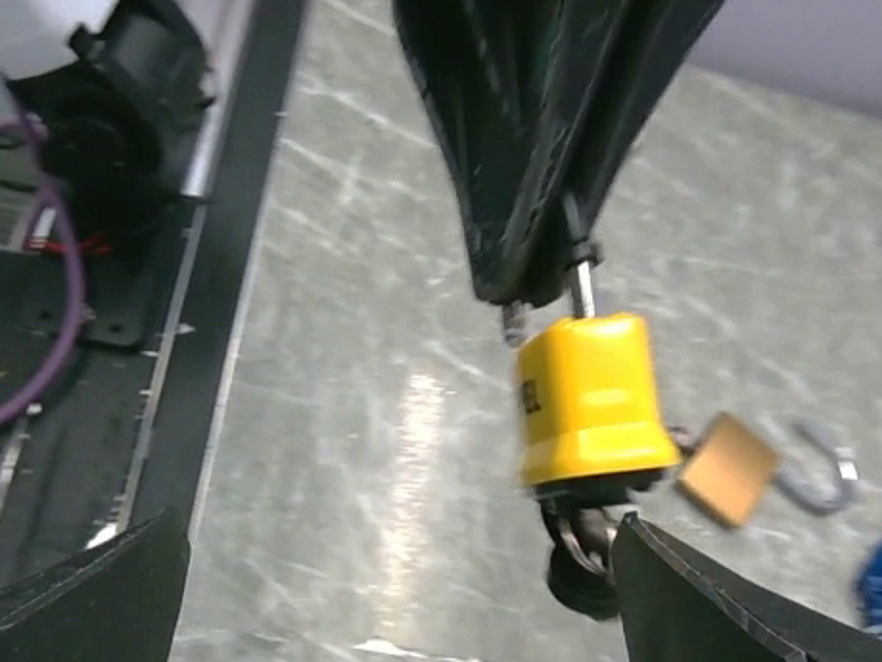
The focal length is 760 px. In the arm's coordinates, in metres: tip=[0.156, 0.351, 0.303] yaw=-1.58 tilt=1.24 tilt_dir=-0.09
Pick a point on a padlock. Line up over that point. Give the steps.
Padlock: at (731, 467)
Where the gripper would land: (305, 659)
Gap right in the picture ≈ 0.272 m
Gap up in the picture ≈ 0.128 m
Picture right, in the arm's axes = (cos(yaw), sin(yaw)) = (cos(-1.58), sin(-1.58)) = (-0.009, -1.000)
Picture up, in the arm's axes = (-sin(yaw), cos(yaw)) = (1.000, -0.009)
Move = gap right * picture right + gap up * picture up = 0.272 * (-0.009, -1.000) + 0.128 * (1.000, -0.009) = (0.126, -0.273) m
New position = tip + move = (0.156, 0.351) + (0.126, -0.273) = (0.282, 0.078) m
Length of the move = sqrt(0.126^2 + (-0.273)^2) = 0.301 m
Lined up to begin with (within 0.02 m)? 0.301 >= 0.02, so no
